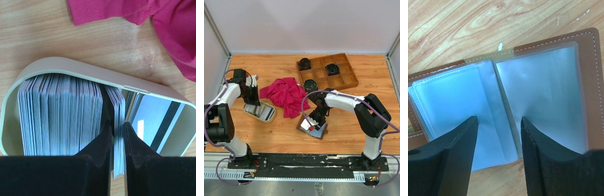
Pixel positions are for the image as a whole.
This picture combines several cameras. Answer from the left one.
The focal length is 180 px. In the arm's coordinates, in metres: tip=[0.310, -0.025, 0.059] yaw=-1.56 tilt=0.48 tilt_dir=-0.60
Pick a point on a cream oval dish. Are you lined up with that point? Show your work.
Cream oval dish: pixel (67, 65)
Where the gripper would land: (107, 95)
Error right in the image ≈ -0.038 m
Error up in the image ≈ 0.044 m
Image right, in the arm's axes = (cos(yaw), sin(yaw)) = (cos(-1.56), sin(-1.56)) = (0.011, -1.000)
Image up, in the arm's axes = (-sin(yaw), cos(yaw)) = (1.000, 0.011)
Move = error right · image right + error up · image up = -0.038 · (0.011, -1.000) + 0.044 · (1.000, 0.011) = (0.044, 0.038) m
Goal = tip + move = (0.310, -0.025) + (0.044, 0.038) = (0.354, 0.013) m
Distance to move = √(0.044² + 0.038²) = 0.058 m
Lined up (within 0.02 m)? 0.058 ≥ 0.02, so no
